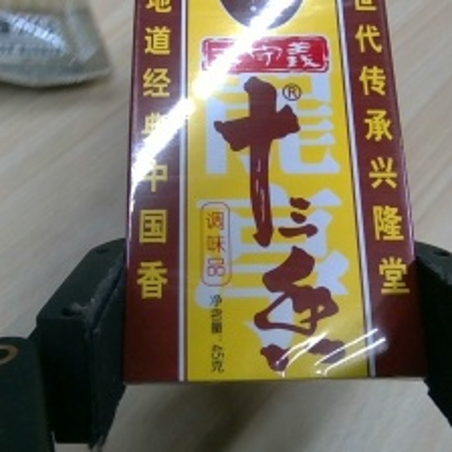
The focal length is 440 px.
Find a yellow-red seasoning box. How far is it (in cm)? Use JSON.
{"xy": [271, 257], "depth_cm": 8.0}
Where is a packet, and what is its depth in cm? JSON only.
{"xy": [25, 43], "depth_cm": 15.8}
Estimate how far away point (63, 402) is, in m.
0.07
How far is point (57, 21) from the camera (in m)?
0.17
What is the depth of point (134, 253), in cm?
8.1
